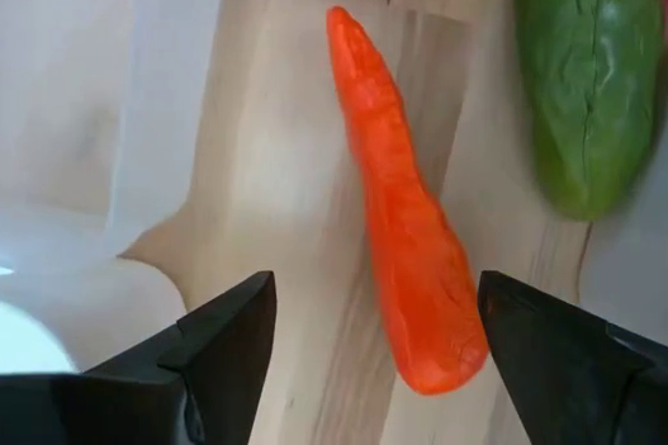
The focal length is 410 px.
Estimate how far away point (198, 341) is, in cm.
6.8
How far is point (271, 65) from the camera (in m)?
0.167
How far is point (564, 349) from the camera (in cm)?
7.2
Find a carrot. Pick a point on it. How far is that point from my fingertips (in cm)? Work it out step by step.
Where the fingertips would meet: at (378, 293), depth ≈ 11.0 cm
Carrot: at (427, 292), depth ≈ 13.8 cm
Forward = object depth - fingertip depth = 13.8 - 11.0 = 2.8 cm
Right of the fingertips ≈ 1.9 cm
Down from the fingertips ≈ 0.5 cm
Distance = √(forward² + right² + down²) = √(2.8² + 1.9² + 0.5²) = 3.4 cm
